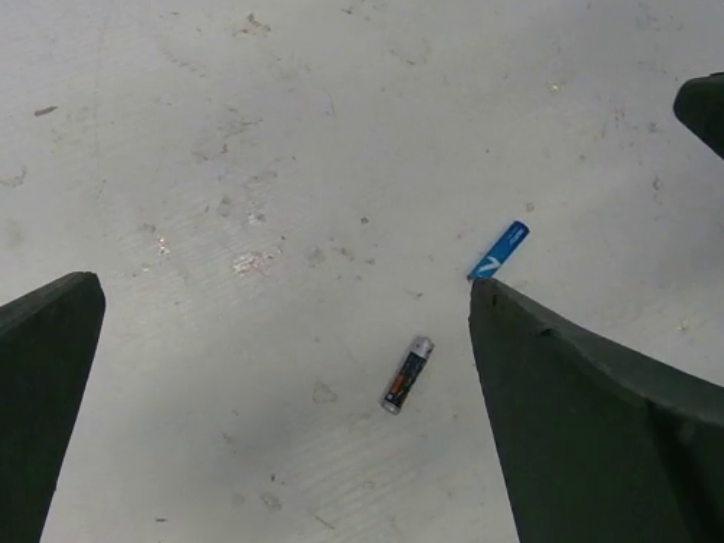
Prompt: Seen from the camera, would moving leftward make the gripper's sideways miss of the blue battery seen at (499, 254) worse?
A: no
B: yes
Response: B

Prompt: Taking leftward in the camera view as positive, is the sideways position of the blue battery seen at (499, 254) minus that of the gripper positive or negative?
A: positive
B: negative
Response: B

